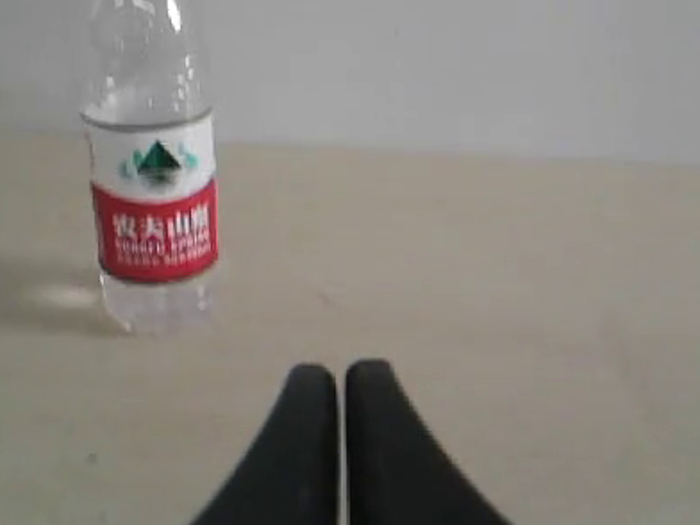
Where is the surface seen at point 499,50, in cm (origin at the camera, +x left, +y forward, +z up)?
(-11.2, 65.1, 15.9)

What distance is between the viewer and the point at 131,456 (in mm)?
397

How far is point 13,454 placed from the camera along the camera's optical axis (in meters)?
0.396

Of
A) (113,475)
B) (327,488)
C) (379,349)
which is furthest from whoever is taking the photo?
(379,349)

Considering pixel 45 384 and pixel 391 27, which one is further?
pixel 391 27

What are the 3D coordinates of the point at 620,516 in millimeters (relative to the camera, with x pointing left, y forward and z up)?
(-112, 380, -105)

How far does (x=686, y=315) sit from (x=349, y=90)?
0.303m

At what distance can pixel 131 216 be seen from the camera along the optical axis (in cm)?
44.5

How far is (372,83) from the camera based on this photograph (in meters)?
0.673

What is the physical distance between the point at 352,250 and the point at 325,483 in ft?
1.547

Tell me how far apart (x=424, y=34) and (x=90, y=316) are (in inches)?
12.79

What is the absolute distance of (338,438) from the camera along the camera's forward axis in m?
0.101

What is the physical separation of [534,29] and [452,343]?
0.283 meters

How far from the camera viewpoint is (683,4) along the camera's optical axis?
62.1 centimetres

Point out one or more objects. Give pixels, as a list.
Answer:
- water bottle (150, 127)

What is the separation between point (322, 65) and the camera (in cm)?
66.7

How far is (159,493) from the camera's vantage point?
0.380 metres

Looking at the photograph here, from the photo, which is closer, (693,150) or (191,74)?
(191,74)
